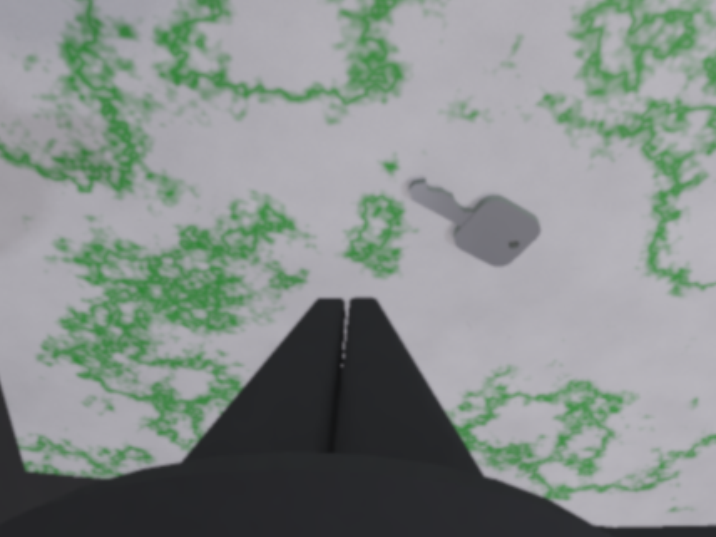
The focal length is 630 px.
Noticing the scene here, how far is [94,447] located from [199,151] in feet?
0.64

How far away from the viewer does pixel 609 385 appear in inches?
11.32

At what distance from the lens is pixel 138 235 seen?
0.24 meters

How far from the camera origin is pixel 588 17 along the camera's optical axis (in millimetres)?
173

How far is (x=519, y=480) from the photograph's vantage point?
34.7 centimetres

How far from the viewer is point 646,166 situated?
0.675 ft

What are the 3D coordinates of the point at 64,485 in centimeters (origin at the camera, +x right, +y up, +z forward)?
(-15.5, -11.5, 36.6)

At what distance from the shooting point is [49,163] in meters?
0.22

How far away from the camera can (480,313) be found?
10.20 inches

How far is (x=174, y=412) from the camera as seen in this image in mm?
315

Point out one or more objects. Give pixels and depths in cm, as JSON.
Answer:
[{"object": "key", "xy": [482, 223], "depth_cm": 22.2}]

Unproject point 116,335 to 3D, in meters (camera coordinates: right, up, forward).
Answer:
(-0.099, -0.027, 0.279)

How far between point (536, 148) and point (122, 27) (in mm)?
131
